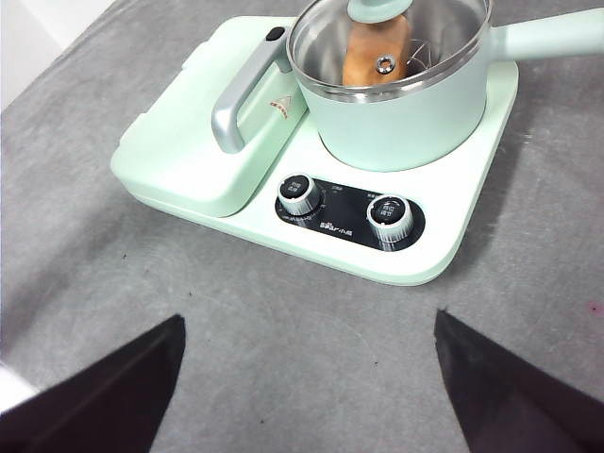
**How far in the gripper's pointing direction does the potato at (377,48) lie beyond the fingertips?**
Still 25.1 cm.

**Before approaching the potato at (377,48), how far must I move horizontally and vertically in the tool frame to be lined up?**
Go 5.1 cm right and 8.0 cm up.

